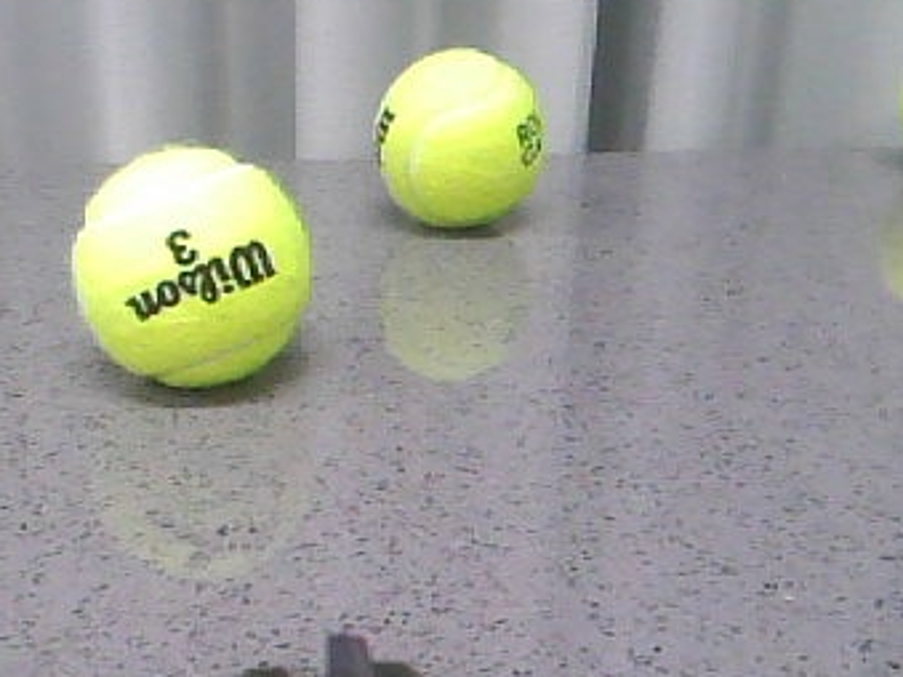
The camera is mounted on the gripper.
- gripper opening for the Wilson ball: 7 cm.
